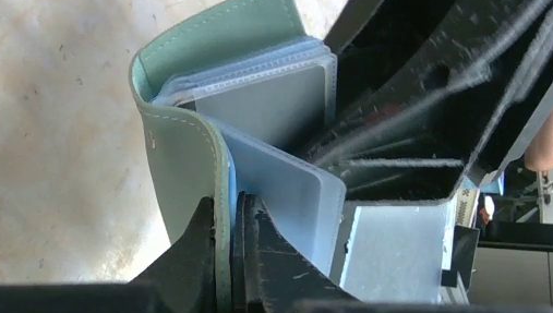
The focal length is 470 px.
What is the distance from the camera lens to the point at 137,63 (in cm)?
15.0

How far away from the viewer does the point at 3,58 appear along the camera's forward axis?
164 mm

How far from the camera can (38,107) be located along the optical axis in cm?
17.7

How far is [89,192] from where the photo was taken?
19.8cm

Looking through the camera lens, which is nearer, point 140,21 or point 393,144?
point 393,144

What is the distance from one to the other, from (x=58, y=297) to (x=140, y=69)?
0.416 ft

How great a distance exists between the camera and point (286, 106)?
0.532 feet

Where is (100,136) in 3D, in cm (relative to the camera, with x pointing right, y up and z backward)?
(-7.9, 0.9, -20.4)

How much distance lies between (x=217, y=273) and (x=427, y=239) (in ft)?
2.245

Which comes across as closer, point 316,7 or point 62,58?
point 62,58

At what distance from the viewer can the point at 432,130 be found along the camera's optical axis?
0.181m

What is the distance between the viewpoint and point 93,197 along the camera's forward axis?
19.9 centimetres

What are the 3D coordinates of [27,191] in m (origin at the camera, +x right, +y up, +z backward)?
(-0.095, -0.013, -0.172)

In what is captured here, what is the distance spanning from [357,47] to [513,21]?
55mm

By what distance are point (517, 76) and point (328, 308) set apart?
144 mm

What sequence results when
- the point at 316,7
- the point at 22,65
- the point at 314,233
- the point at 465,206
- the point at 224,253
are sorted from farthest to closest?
the point at 465,206 > the point at 316,7 > the point at 22,65 > the point at 314,233 > the point at 224,253

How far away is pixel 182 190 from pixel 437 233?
2.374ft

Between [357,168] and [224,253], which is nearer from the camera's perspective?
[224,253]

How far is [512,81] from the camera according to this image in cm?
15.4

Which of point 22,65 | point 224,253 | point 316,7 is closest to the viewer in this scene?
point 224,253

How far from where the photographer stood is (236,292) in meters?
0.088

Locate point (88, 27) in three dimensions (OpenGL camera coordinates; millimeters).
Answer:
(-82, 56, -198)

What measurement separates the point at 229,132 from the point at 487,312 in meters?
0.113
